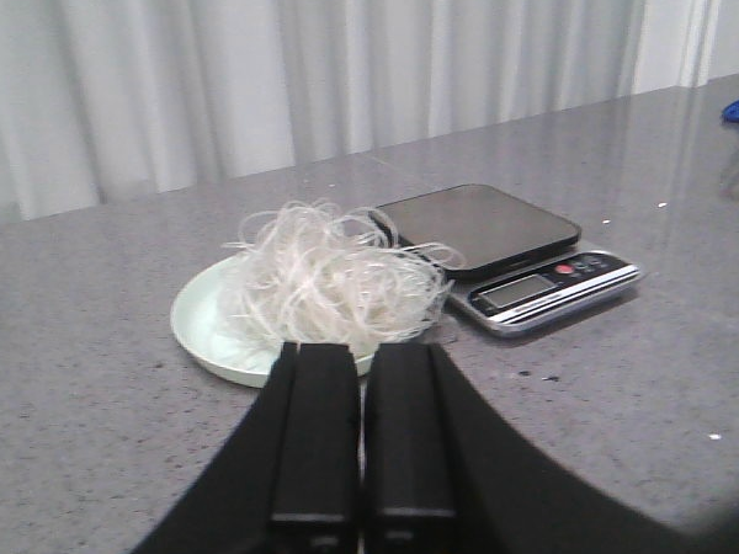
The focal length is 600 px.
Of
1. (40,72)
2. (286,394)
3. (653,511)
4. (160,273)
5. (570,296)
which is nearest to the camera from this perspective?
(286,394)

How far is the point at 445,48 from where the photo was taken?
83.9cm

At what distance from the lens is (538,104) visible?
3.202 feet

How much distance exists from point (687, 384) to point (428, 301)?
0.542 ft

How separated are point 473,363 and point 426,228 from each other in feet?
0.473

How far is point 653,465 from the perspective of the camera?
12.60 inches

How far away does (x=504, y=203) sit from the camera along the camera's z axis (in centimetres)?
54.8

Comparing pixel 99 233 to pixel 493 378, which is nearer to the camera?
pixel 493 378

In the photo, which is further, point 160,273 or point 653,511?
point 160,273

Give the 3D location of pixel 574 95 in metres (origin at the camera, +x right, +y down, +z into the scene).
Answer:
(0.343, -0.304, 1.002)

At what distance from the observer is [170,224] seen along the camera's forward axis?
24.79 inches

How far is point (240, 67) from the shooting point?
0.718 m

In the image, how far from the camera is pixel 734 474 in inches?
12.30

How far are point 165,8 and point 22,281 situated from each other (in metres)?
0.328

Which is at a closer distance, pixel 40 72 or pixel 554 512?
pixel 554 512

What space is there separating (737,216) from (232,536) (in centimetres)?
64.7

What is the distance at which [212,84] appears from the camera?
0.728 meters

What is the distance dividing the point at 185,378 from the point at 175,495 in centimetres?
9.7

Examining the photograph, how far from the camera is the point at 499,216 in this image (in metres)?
0.523

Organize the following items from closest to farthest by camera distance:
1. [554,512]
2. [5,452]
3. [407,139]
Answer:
[554,512] → [5,452] → [407,139]

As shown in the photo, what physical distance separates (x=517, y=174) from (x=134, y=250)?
0.440 m

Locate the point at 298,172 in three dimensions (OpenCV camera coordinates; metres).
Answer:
(-0.090, -0.133, 0.762)

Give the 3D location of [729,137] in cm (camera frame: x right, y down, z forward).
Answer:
(48.7, -18.9, 81.8)
